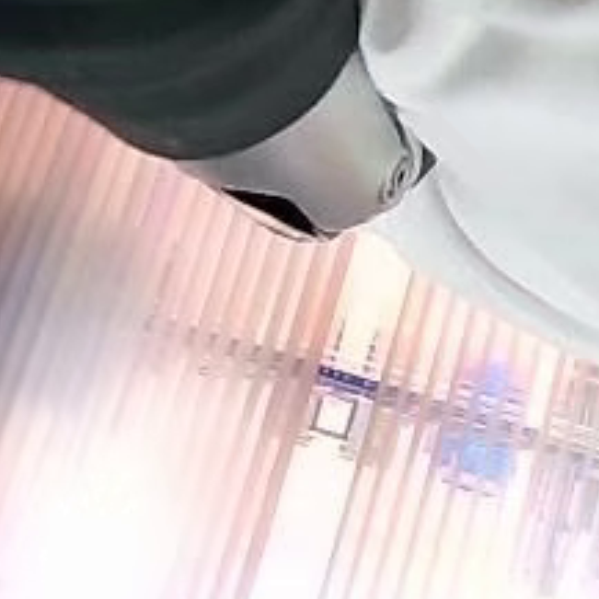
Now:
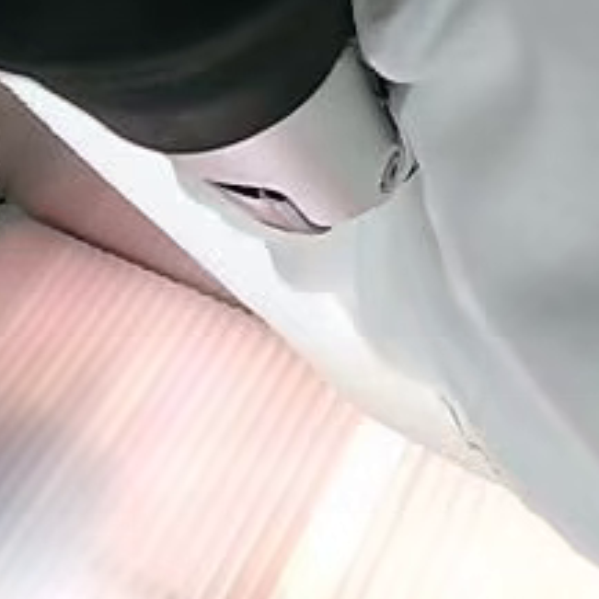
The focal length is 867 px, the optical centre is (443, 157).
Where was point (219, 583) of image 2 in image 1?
[278, 324]
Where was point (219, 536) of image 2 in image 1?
[262, 280]
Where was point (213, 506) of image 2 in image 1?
[248, 253]
